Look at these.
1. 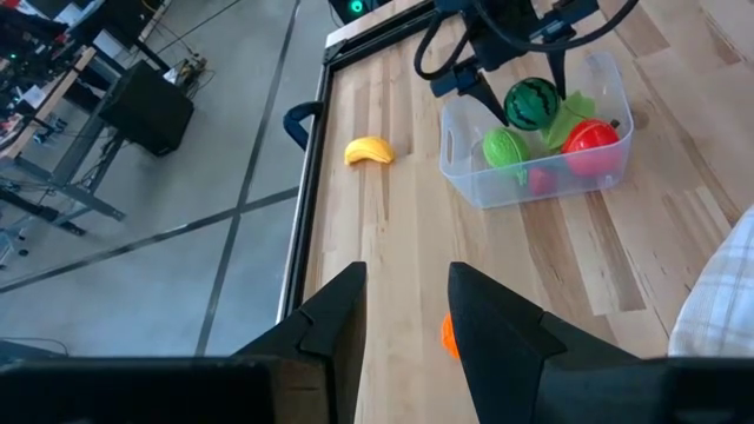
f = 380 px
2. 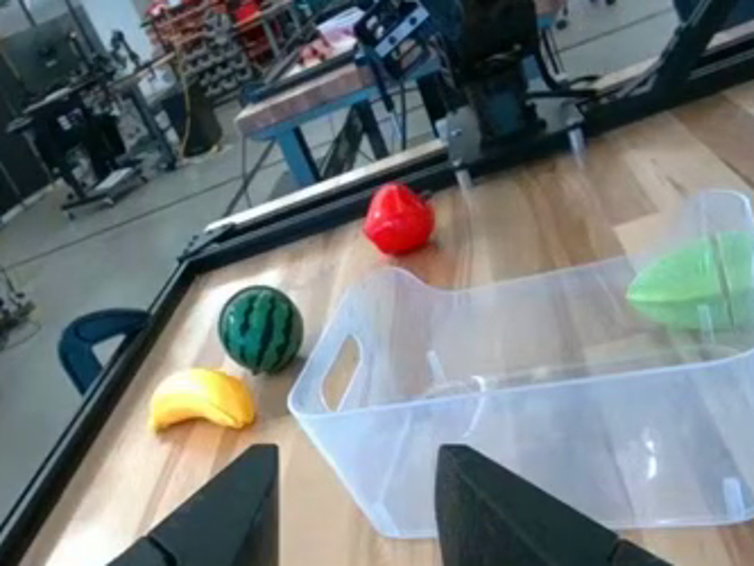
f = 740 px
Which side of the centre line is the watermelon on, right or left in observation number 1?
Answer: right
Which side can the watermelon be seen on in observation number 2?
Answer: left
